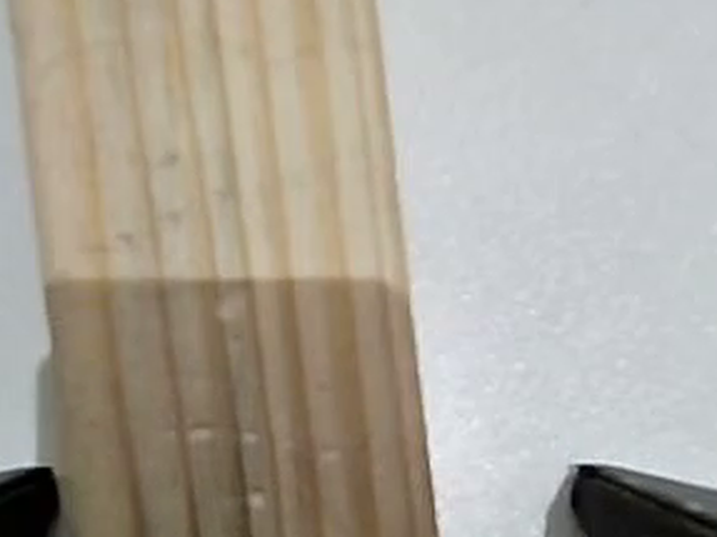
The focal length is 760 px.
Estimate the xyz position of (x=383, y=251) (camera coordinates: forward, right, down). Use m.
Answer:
(0.092, 0.003, -0.002)

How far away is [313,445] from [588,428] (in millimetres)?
40

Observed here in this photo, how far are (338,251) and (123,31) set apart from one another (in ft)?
0.112

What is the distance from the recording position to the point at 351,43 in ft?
0.320

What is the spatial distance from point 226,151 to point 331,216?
0.014m

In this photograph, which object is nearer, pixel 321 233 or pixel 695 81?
pixel 321 233

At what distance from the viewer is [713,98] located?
4.43 inches

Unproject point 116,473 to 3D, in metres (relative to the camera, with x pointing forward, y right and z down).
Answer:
(0.081, -0.027, 0.023)

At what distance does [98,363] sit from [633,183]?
7.4 cm

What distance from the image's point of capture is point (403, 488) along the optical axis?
86 millimetres

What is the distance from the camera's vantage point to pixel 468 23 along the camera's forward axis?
113 millimetres

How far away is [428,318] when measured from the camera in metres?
0.105

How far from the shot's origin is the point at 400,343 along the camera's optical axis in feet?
0.298

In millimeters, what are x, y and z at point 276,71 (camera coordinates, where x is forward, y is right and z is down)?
(94, -10, -22)

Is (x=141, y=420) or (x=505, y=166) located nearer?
(x=141, y=420)

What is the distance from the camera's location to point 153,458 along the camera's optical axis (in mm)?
82

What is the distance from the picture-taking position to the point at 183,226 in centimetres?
8.8

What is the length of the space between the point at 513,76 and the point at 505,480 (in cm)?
5.5

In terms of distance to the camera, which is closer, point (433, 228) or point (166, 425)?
point (166, 425)

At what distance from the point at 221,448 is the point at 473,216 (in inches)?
1.88

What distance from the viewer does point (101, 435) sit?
8.2cm
